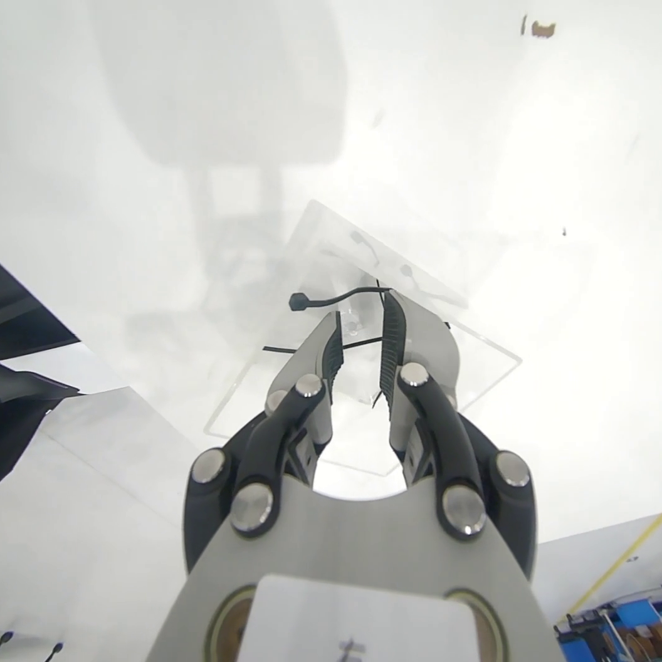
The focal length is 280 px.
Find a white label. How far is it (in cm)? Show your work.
Position in the image: (297, 619)
Edges: (249, 618), (474, 618)
Size in the image = 474 - 249 = 225 px
True size ≈ 3.4 cm
Distance = focal length × true size / size in the image = 280 × 3.4 / 225 = 4.2 cm
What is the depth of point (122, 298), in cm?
12.3
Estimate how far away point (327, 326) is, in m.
0.11
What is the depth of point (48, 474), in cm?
116.1
